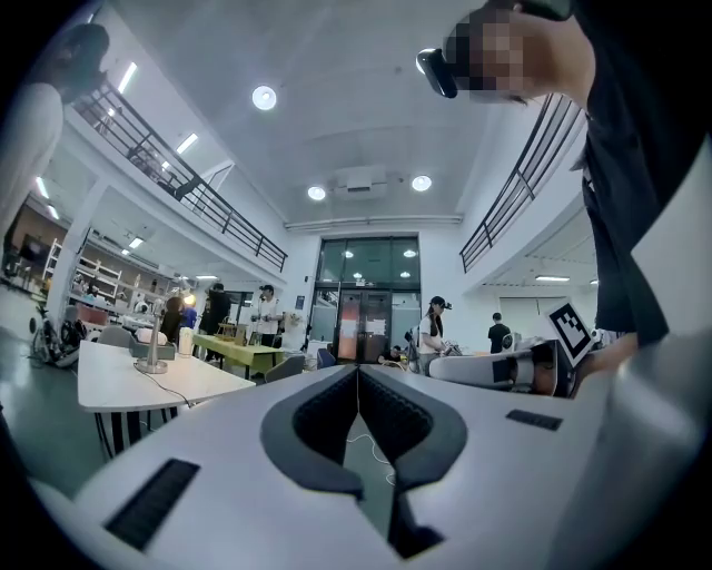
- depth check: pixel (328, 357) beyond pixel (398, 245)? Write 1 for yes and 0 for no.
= 0
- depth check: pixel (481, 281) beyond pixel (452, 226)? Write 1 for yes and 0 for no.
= 0
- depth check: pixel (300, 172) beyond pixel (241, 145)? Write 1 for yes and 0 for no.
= 1
